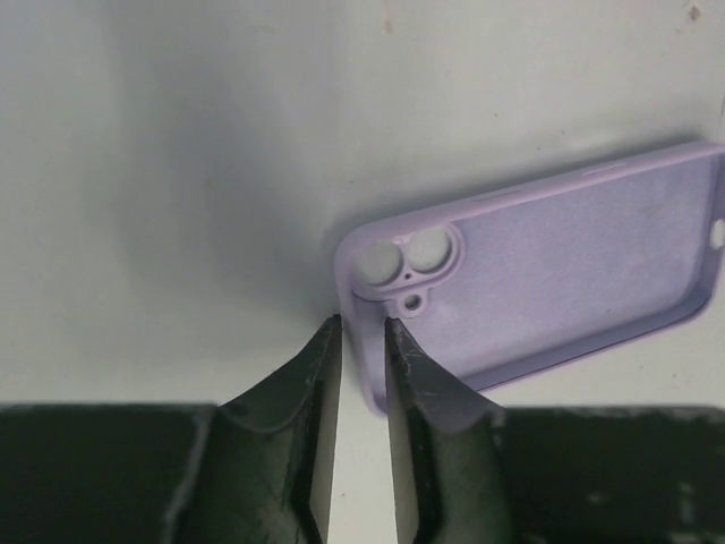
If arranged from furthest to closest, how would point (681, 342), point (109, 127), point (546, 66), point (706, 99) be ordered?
point (681, 342) > point (706, 99) > point (546, 66) > point (109, 127)

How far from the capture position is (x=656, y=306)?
0.610ft

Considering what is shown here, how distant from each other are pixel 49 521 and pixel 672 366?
0.818 ft

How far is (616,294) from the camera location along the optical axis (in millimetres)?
179

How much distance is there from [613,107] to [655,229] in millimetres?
53

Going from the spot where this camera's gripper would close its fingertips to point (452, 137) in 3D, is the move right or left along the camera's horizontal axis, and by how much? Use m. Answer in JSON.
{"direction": "right", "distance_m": 0.029}

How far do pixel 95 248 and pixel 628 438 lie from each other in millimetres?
132

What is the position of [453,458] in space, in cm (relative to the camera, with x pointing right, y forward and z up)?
(0.8, 4.2, -1.7)

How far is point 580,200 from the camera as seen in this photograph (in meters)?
0.157

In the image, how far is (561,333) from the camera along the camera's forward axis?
0.595 feet

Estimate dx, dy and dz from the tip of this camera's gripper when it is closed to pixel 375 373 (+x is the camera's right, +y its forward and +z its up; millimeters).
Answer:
(5, 15, -19)

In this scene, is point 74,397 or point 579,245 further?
point 579,245

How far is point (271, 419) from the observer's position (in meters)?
0.070

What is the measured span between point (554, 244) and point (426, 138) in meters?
0.065

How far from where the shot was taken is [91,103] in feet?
0.357

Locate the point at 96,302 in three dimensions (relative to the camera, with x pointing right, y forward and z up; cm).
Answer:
(-7.9, 12.8, -0.8)

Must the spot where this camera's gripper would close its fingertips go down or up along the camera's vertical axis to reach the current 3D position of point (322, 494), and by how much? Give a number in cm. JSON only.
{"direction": "down", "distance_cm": 2.2}

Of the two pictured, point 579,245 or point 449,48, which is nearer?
point 449,48

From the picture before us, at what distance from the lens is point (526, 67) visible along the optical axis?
0.135m

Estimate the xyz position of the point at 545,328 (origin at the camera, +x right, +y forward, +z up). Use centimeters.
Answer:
(7.2, 17.8, -2.1)

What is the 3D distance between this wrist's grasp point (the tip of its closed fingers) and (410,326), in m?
0.020

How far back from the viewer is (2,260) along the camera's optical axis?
117 mm

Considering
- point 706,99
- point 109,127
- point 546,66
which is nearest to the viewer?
point 109,127

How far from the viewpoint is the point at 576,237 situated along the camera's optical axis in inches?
6.42

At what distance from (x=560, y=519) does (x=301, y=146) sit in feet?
0.377

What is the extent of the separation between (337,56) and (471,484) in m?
0.115

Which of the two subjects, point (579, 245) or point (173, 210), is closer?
point (173, 210)
